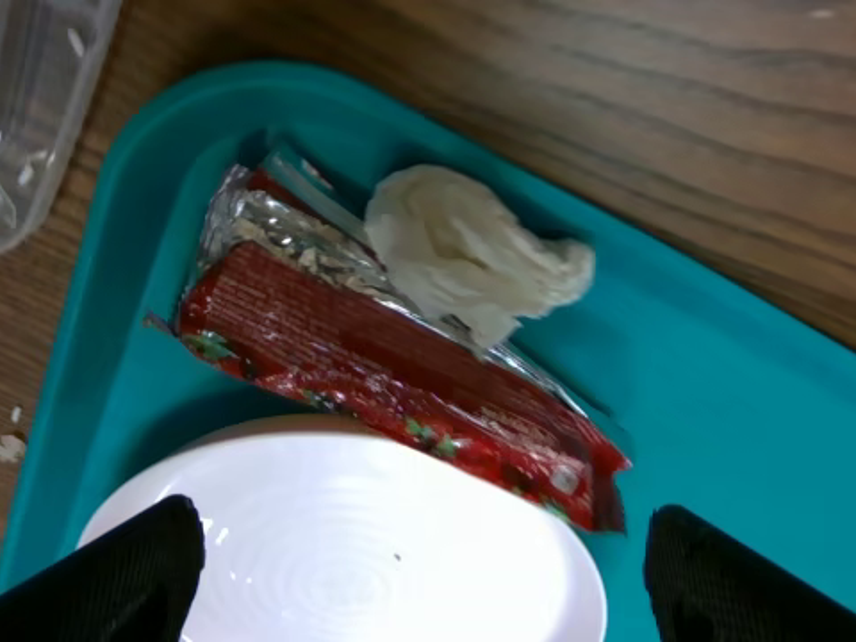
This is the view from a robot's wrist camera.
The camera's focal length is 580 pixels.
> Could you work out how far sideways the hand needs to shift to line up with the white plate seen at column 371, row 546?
1.9 cm to the left
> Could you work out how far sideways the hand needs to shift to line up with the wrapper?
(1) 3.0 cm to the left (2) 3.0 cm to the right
1
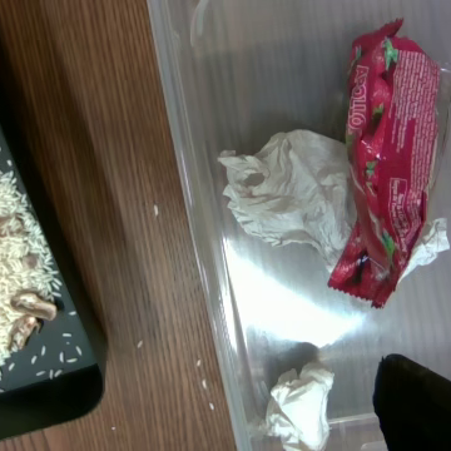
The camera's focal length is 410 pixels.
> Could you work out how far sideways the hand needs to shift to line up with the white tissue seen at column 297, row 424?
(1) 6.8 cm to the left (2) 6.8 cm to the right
2
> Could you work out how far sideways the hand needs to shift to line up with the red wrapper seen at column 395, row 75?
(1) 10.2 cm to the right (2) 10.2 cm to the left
1
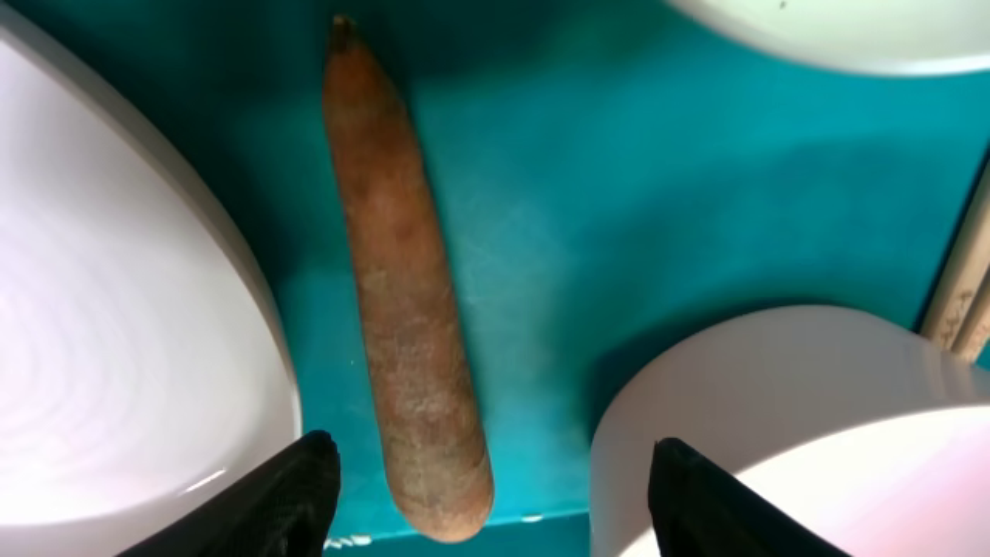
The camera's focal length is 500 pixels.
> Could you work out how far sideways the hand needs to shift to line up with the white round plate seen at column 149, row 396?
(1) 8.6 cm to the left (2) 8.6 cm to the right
1
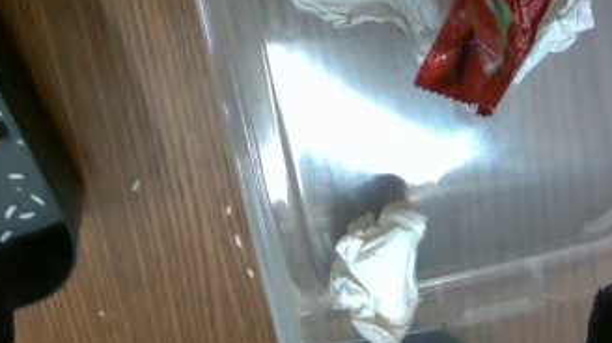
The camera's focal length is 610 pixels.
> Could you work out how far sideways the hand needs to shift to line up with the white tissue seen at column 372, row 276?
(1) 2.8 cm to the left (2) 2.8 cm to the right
2
